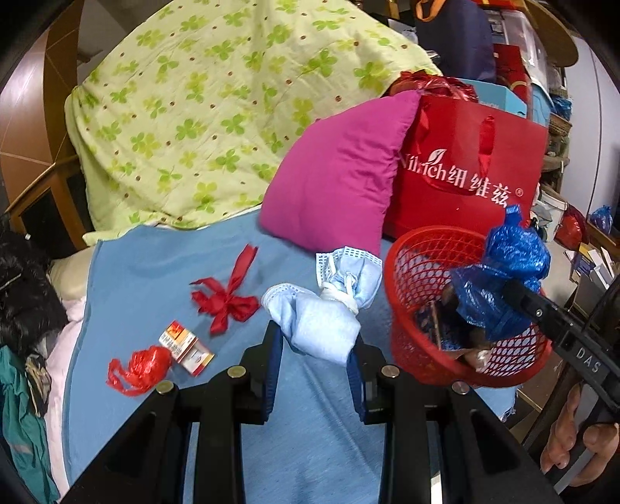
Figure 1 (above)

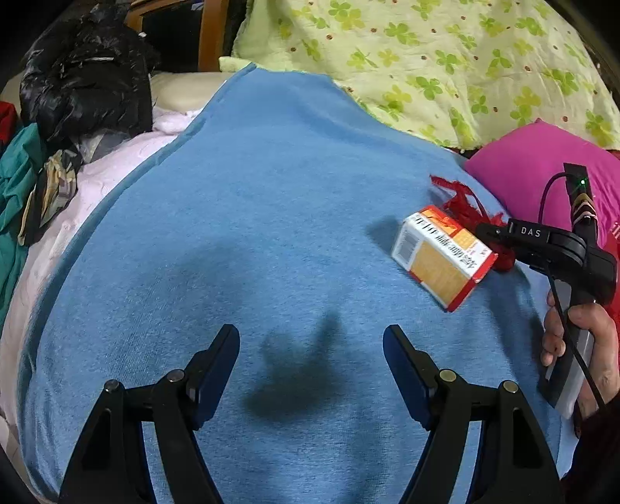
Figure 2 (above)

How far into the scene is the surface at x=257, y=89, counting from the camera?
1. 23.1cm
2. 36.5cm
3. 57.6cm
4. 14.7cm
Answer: 2.
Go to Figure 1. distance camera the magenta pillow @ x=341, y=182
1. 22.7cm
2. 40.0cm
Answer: 2.
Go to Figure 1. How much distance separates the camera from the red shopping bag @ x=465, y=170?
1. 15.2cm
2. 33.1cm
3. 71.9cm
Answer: 2.
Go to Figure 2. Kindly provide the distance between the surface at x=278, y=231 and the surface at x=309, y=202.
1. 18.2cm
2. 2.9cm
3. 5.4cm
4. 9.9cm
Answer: 3.
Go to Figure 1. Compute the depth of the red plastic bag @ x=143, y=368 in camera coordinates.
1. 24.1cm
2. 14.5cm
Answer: 1.
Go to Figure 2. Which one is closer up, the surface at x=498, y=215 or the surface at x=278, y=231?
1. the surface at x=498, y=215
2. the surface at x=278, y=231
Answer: 2.
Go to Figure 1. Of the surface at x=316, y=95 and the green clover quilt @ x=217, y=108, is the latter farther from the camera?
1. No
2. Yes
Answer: 2.
